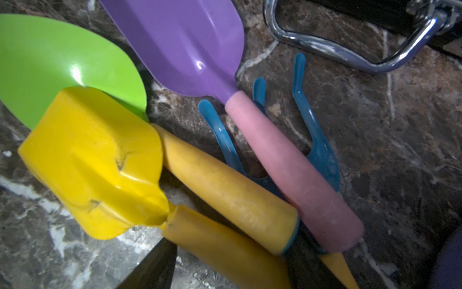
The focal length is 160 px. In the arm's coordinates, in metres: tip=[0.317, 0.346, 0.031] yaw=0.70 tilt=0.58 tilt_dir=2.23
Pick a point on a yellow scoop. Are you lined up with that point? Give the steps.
Yellow scoop: at (90, 151)
Spot straight below the gripper: (229, 241)
Gap right in the image ≈ -0.076 m
Gap up in the image ≈ 0.047 m
Image right, in the arm's axes = (cos(yaw), sin(yaw)) = (cos(0.70), sin(0.70)) = (0.765, 0.644)
Image up, in the arm's axes = (-sin(yaw), cos(yaw)) = (-0.644, 0.765)
Move = gap right × image right + gap up × image up = -0.076 × (0.765, 0.644) + 0.047 × (-0.644, 0.765) = (-0.088, -0.013) m
New position = tip + move = (0.317, 0.346) + (-0.088, -0.013) = (0.229, 0.333) m
Distance to move = √((-0.088)² + (-0.013)²) = 0.089 m
Lined up (within 0.02 m)? 0.089 ≥ 0.02, so no
